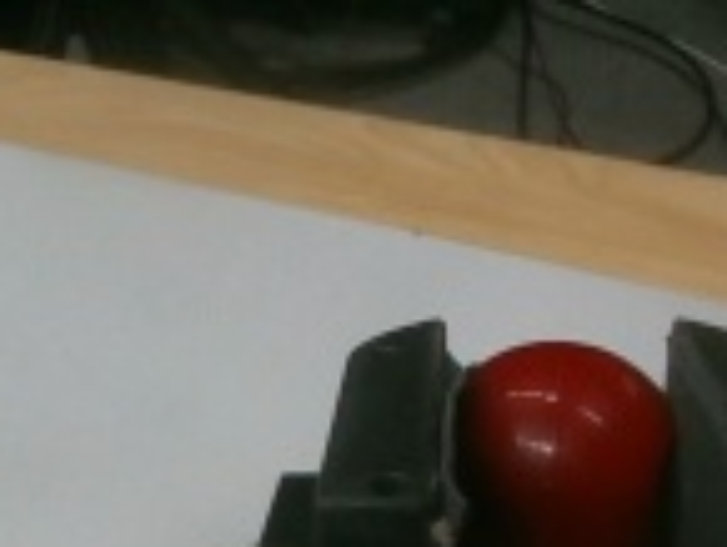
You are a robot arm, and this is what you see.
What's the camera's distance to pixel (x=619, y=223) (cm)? 45.6
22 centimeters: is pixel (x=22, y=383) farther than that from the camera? Yes.
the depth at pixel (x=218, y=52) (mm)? 1682
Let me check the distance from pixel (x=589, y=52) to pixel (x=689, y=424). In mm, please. 1758
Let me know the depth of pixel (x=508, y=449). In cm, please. 8.9
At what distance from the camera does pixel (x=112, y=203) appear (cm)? 50.2
